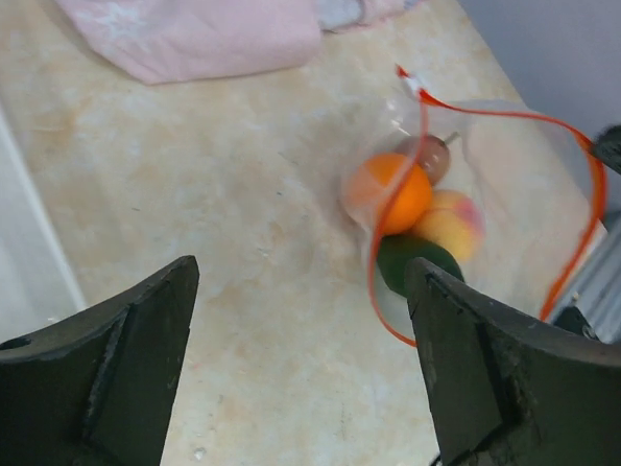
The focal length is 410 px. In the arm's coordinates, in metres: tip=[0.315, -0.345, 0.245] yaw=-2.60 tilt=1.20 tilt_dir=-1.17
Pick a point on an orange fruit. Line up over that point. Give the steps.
Orange fruit: at (367, 193)
Where the gripper would land: (211, 311)
Error right in the image ≈ 0.130 m
Error up in the image ≈ 0.108 m
Image right, in the arm's axes = (cos(yaw), sin(yaw)) = (cos(-2.60), sin(-2.60)) = (-0.857, -0.516)
Image up, in the arm's axes = (-sin(yaw), cos(yaw)) = (0.516, -0.857)
Move = error right · image right + error up · image up = 0.130 · (-0.857, -0.516) + 0.108 · (0.516, -0.857) = (-0.056, -0.160) m
New position = tip + move = (0.315, -0.345) + (-0.056, -0.160) = (0.259, -0.505) m
Length of the move = √((-0.056)² + (-0.160)²) = 0.170 m
Lined up before moving (within 0.02 m)? 0.170 ≥ 0.02, so no
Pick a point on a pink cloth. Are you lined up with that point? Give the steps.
Pink cloth: at (170, 22)
Where the gripper would land: (211, 311)
Error right in the image ≈ -0.061 m
Error up in the image ≈ 0.238 m
Image right, in the arm's axes = (cos(yaw), sin(yaw)) = (cos(-2.60), sin(-2.60)) = (-0.857, -0.516)
Image up, in the arm's axes = (-sin(yaw), cos(yaw)) = (0.516, -0.857)
Move = error right · image right + error up · image up = -0.061 · (-0.857, -0.516) + 0.238 · (0.516, -0.857) = (0.175, -0.172) m
New position = tip + move = (0.315, -0.345) + (0.175, -0.172) = (0.490, -0.517) m
Length of the move = √(0.175² + (-0.172)²) = 0.245 m
Lined up (within 0.02 m)? 0.245 ≥ 0.02, so no
